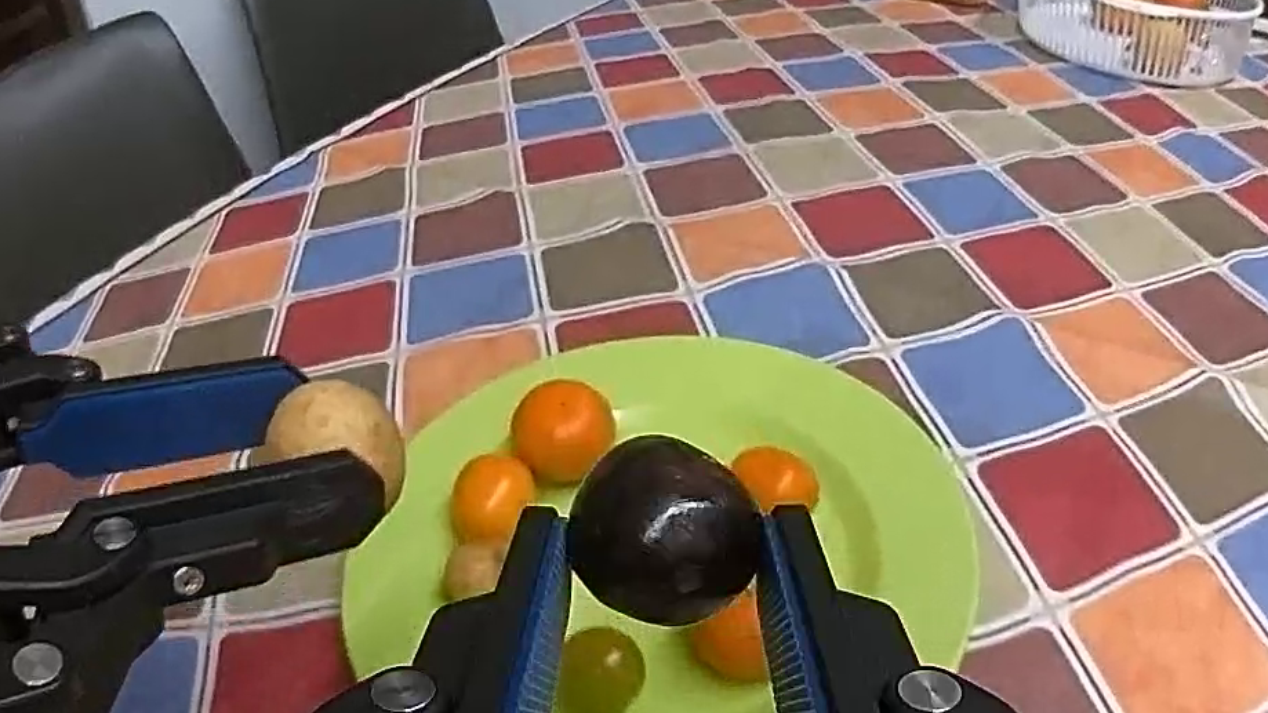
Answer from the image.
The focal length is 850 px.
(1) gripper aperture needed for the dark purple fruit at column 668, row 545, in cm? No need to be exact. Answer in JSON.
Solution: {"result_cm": 3}
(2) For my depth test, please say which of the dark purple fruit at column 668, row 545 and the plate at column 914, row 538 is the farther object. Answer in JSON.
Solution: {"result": "plate"}
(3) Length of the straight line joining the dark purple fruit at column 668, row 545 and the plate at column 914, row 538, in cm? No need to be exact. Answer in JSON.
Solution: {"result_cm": 19}
